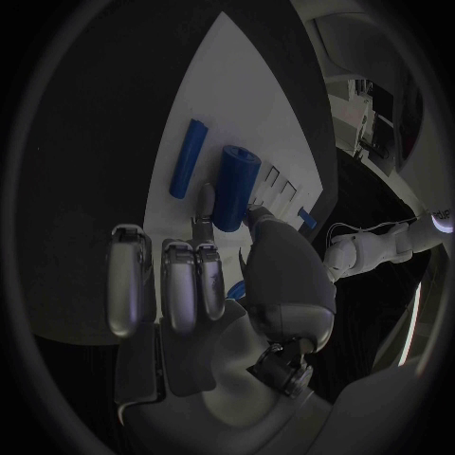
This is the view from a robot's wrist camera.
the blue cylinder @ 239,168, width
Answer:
2.9 centimeters
